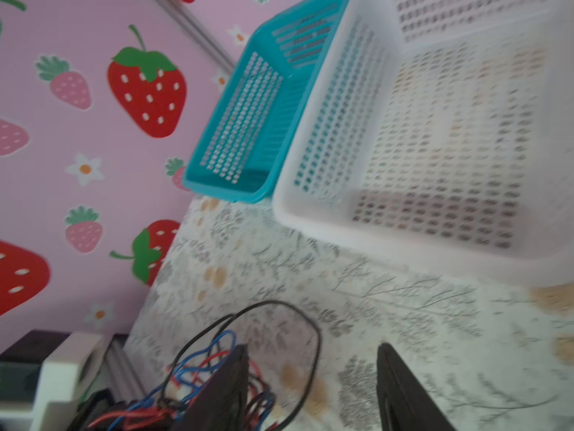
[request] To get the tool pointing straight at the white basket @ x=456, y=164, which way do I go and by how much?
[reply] Getting the TCP in line with the white basket @ x=456, y=164 takes 0.164m right and 0.002m up.
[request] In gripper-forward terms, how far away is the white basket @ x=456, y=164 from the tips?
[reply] The gripper's remaining advance to be level with the white basket @ x=456, y=164 is 0.217m.
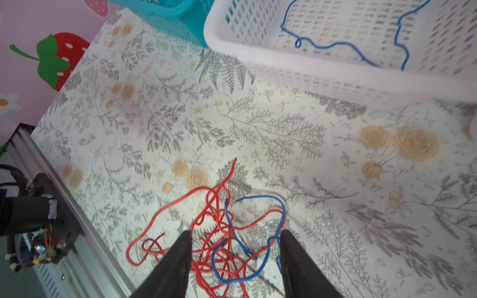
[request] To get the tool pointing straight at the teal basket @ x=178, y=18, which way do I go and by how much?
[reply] Getting the TCP in line with the teal basket @ x=178, y=18 takes 0.075m left and 0.130m up.
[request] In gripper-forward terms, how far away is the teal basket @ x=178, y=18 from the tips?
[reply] The gripper's remaining advance to be level with the teal basket @ x=178, y=18 is 0.214m.
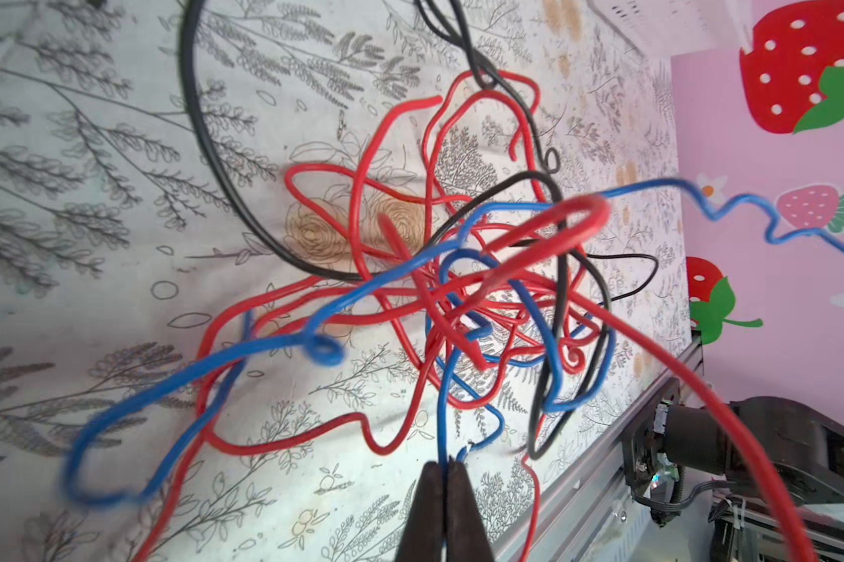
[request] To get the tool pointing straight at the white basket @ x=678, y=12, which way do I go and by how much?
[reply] Getting the TCP in line with the white basket @ x=678, y=12 takes 0.233m right and 0.164m up.
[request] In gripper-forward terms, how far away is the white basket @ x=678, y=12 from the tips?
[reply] The gripper's remaining advance to be level with the white basket @ x=678, y=12 is 0.342m.
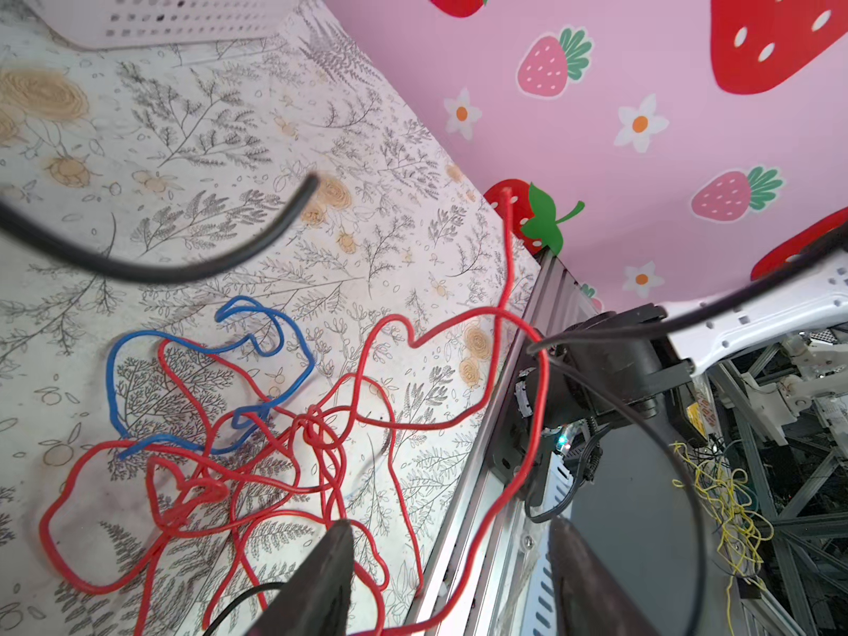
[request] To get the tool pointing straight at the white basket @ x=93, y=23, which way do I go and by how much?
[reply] Getting the TCP in line with the white basket @ x=93, y=23 takes 0.225m left and 0.152m up.
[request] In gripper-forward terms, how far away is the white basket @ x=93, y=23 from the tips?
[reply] The gripper's remaining advance to be level with the white basket @ x=93, y=23 is 0.226m.
